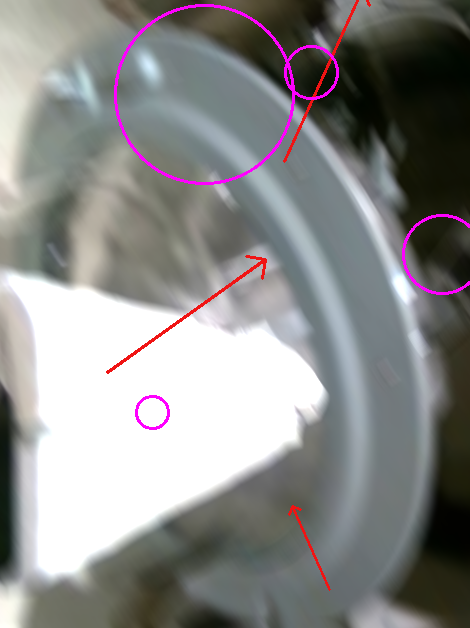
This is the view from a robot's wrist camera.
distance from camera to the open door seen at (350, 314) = 31.6 cm
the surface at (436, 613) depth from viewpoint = 41.2 cm
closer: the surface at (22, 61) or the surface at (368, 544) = The surface at (368, 544)
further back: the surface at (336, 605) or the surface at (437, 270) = The surface at (437, 270)
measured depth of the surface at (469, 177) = 49.9 cm
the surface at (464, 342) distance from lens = 45.8 cm
